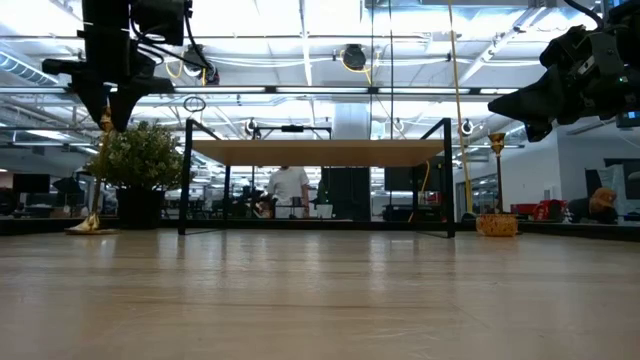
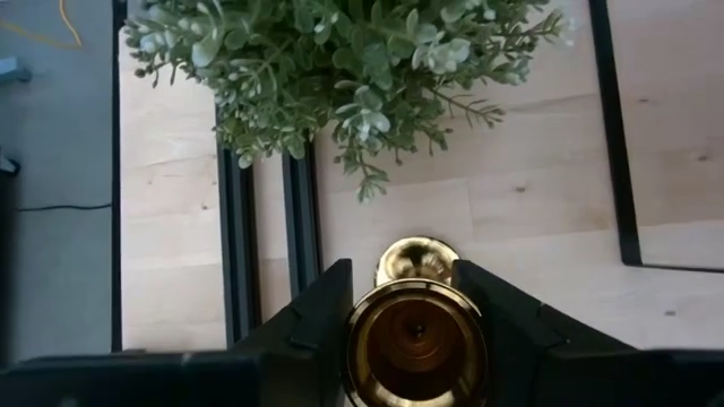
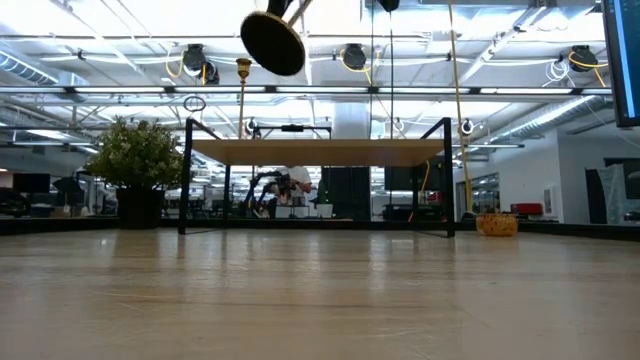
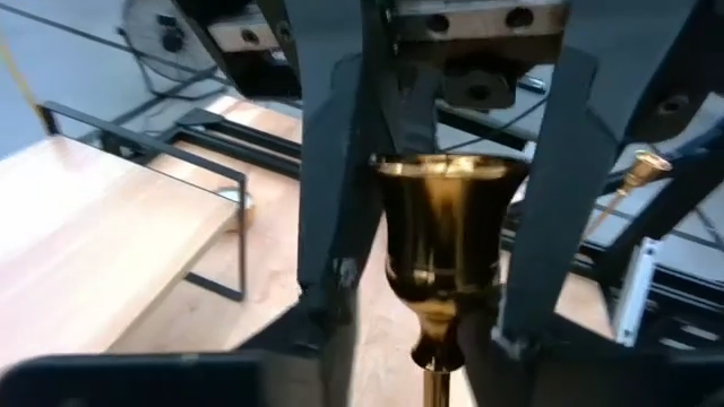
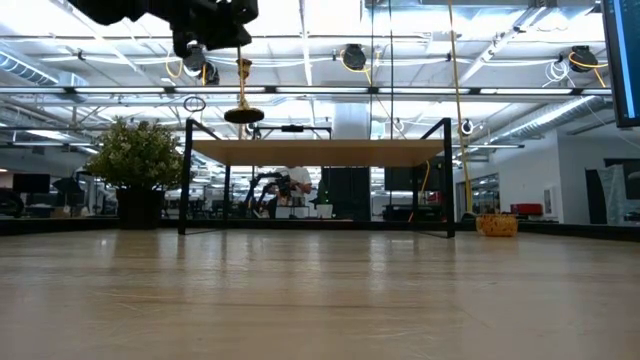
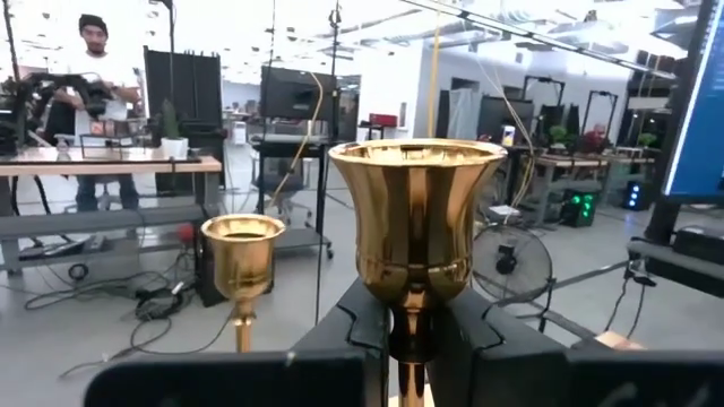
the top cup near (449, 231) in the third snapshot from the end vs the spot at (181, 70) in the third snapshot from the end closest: top cup near (449, 231) in the third snapshot from the end
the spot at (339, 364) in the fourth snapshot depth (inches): 2.9
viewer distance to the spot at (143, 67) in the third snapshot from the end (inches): 96.4
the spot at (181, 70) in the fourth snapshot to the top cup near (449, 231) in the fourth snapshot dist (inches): 102.5
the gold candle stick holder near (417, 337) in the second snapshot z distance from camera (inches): 3.3
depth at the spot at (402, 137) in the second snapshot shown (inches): 5.5
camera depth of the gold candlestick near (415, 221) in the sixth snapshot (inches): 2.5
